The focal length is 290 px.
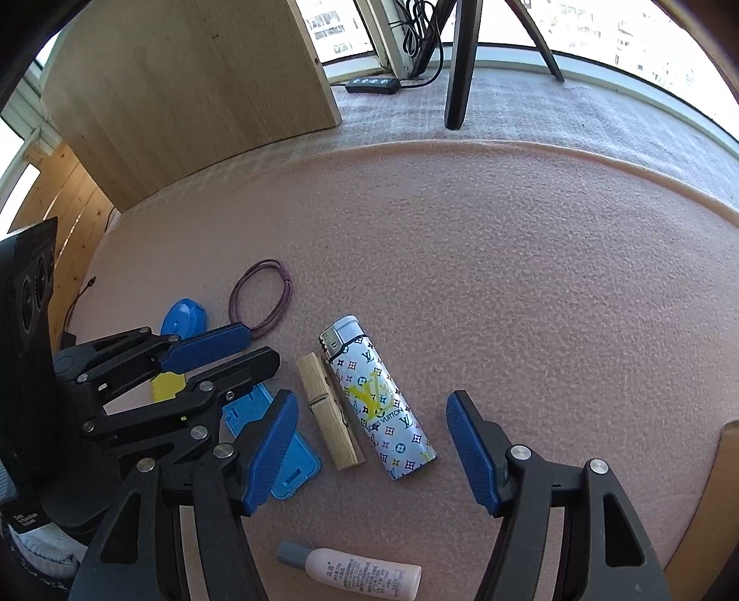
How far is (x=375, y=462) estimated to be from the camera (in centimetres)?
12.5

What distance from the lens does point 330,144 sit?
0.735ft

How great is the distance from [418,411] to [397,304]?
2.20 inches

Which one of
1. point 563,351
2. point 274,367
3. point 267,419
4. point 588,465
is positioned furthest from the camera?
point 274,367

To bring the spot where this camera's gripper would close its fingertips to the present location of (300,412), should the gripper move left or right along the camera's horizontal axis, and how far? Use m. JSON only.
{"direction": "left", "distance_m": 0.039}

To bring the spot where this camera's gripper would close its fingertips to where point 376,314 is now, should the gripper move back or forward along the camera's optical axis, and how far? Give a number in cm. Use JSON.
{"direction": "forward", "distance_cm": 2.2}

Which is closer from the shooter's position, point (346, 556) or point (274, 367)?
point (346, 556)

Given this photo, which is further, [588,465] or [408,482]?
[408,482]

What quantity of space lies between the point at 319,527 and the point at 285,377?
0.087 meters

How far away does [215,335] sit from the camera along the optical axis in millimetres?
146

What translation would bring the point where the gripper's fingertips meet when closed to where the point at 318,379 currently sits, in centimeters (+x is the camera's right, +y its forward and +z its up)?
(-2.6, 0.6, 0.8)

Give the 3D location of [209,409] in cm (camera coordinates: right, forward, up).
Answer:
(-6.8, 10.2, -3.7)

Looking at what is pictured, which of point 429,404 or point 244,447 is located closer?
point 244,447

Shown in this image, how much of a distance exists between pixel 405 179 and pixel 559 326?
135mm

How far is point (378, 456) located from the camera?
0.126 meters

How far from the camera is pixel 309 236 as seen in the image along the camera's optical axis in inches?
7.28

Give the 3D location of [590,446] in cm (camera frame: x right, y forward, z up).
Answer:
(10.4, 9.5, -6.0)

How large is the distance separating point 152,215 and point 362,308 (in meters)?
0.396

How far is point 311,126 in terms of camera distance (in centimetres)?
23.5

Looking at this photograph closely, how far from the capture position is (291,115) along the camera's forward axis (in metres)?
0.225

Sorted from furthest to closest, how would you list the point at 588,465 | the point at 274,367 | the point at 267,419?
the point at 274,367, the point at 267,419, the point at 588,465

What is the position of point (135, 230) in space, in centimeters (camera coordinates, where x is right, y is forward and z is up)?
(-38.5, 32.8, 14.8)

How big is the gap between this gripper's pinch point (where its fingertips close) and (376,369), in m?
0.014

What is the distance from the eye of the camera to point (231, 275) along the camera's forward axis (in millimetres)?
198

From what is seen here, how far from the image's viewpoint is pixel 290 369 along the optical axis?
15.5 cm

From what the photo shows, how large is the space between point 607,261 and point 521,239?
5.6 cm

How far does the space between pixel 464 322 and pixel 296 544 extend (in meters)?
0.146
